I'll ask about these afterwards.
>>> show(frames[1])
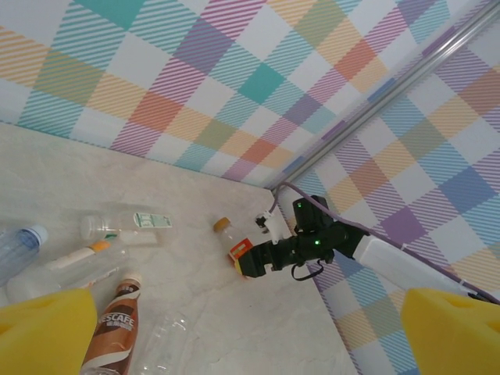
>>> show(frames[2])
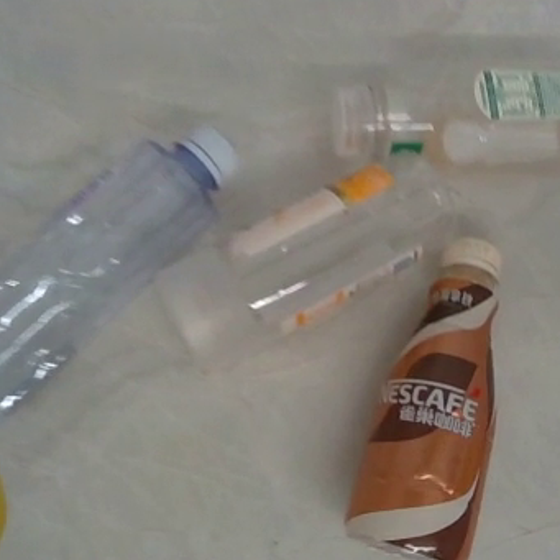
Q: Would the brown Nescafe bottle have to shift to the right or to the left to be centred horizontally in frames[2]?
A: left
